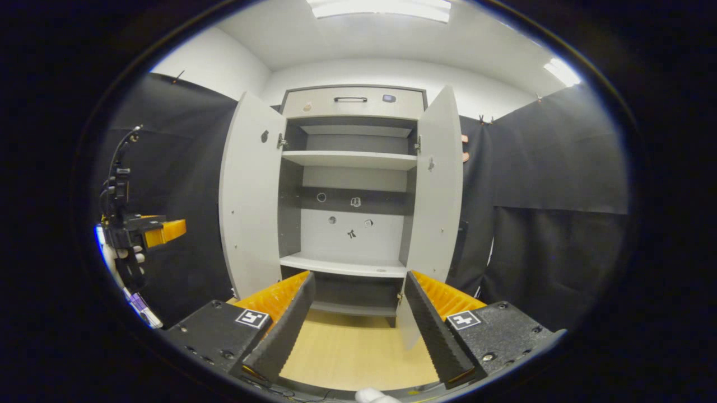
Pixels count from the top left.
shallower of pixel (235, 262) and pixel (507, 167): pixel (235, 262)
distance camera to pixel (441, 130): 34.5 cm
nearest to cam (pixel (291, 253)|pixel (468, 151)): pixel (291, 253)
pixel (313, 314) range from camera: 70.0 cm
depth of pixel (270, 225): 54.4 cm
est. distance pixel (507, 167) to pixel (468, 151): 32.3 cm
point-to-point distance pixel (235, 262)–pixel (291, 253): 38.4 cm
